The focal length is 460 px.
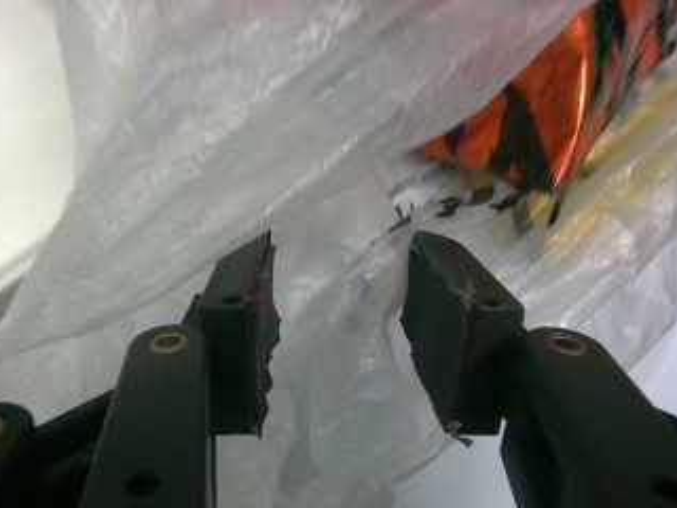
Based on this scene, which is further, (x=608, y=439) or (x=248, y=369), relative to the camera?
(x=248, y=369)

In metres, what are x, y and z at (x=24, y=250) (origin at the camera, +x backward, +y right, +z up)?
(-0.143, -0.104, 0.001)

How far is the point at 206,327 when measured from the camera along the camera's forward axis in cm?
7.4

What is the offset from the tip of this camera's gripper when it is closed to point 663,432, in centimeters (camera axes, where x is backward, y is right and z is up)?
(5.8, 3.7, -1.3)

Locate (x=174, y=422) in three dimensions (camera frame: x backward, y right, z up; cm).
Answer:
(-5.4, -2.0, -2.0)

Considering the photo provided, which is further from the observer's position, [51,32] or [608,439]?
[51,32]

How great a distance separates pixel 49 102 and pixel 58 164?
0.03 meters

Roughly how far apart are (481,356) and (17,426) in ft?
0.22

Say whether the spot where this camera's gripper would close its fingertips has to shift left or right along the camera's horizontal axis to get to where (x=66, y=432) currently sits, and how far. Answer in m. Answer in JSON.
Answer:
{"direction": "left", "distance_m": 0.038}

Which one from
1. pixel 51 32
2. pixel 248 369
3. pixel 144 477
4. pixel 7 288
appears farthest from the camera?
pixel 51 32

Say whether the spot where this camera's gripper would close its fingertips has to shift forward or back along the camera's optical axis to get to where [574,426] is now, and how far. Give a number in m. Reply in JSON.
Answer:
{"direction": "back", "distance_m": 0.058}

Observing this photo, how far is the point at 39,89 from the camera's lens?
176 mm

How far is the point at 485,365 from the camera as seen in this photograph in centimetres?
7.6

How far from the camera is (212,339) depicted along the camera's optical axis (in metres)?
0.07

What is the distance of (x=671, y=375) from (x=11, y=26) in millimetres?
285

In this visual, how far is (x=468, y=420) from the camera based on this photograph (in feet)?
0.26

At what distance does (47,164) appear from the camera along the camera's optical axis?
0.524ft

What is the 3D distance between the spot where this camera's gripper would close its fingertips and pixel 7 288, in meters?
0.11

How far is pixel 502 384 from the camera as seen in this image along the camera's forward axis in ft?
0.25

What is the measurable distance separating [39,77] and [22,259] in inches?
3.42

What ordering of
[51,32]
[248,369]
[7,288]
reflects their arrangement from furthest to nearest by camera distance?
[51,32] → [7,288] → [248,369]

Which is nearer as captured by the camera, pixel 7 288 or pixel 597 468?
pixel 597 468

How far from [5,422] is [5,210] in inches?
4.95

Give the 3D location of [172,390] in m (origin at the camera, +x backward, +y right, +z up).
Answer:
(-0.059, -0.022, -0.018)

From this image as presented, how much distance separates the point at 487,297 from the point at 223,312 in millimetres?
43

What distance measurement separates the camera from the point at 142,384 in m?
0.06

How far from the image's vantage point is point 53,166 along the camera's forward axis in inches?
6.28
